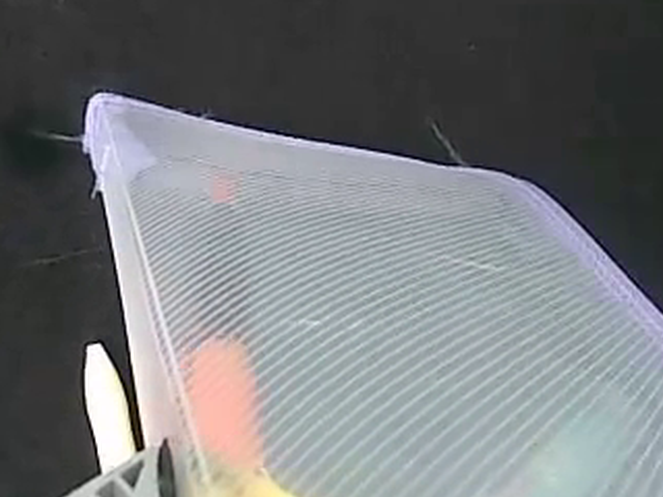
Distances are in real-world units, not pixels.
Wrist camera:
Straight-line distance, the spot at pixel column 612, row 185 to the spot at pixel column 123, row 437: 18 cm.
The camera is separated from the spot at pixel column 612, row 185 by 31 cm.
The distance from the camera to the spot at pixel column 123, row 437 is 27 cm.
